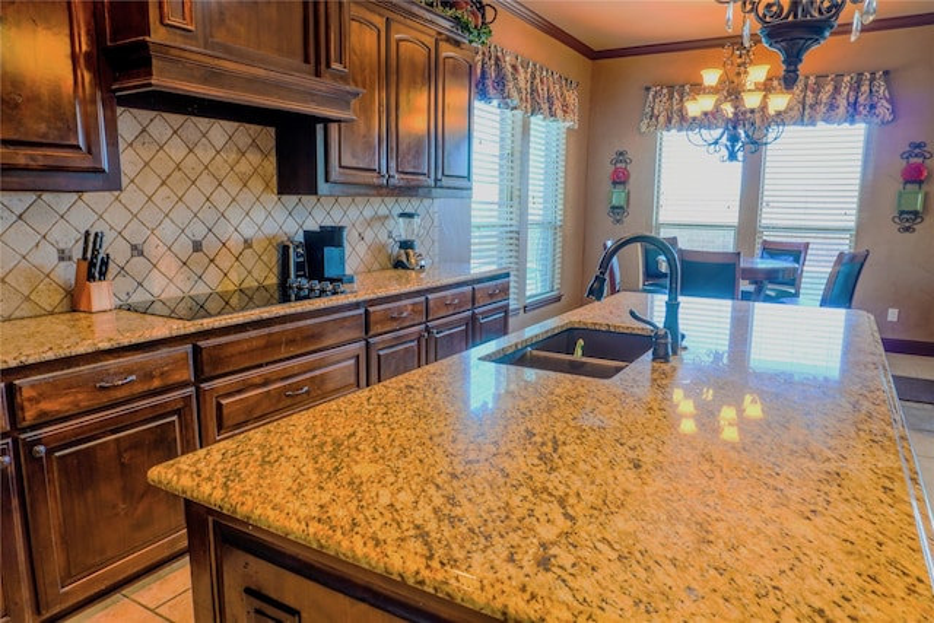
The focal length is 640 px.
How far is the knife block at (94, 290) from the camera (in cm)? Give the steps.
Edge pixels: (86, 260), (86, 312)
Physical span parallel to the image plane ≈ 19.8 cm
Apparent span = 312 − 260 = 52 px
Distance from the camera = focal length × physical span ÷ apparent span = 640 × 19.8 ÷ 52 = 243.7 cm
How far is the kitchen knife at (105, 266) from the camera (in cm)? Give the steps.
Edge pixels: (106, 252), (102, 281)
Physical span parallel to the image plane ≈ 10.7 cm
Apparent span = √((106 − 102)² + (281 − 252)²) = 29 px
Distance from the camera = focal length × physical span ÷ apparent span = 640 × 10.7 ÷ 29 = 236.1 cm
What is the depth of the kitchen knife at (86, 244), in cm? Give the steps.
Edge pixels: (87, 229), (84, 260)
Physical span parallel to the image plane ≈ 11.5 cm
Apparent span = √((87 − 84)² + (260 − 229)²) = 31 px
Distance from the camera = focal length × physical span ÷ apparent span = 640 × 11.5 ÷ 31 = 237.4 cm
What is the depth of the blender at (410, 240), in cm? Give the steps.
Edge pixels: (409, 211), (409, 269)
Physical span parallel to the image plane ≈ 37.1 cm
Apparent span = 269 − 211 = 58 px
Distance from the camera = focal length × physical span ÷ apparent span = 640 × 37.1 ÷ 58 = 409.4 cm
